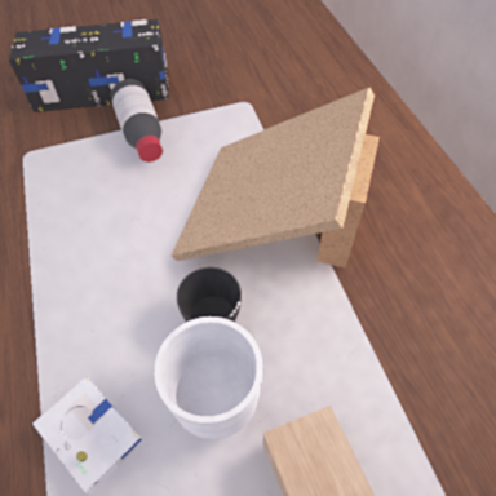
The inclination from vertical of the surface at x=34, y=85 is 0°.
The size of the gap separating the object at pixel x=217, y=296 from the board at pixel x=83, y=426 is 9 cm.
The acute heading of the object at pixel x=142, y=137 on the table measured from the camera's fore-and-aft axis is 20°.
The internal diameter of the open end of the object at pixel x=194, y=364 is 8 cm.
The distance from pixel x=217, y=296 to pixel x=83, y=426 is 17 cm.
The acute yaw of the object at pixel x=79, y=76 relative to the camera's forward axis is 84°.
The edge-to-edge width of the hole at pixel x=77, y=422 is 3 cm.
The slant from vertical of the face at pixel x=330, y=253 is 0°.
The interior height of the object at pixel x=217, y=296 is 4 cm.
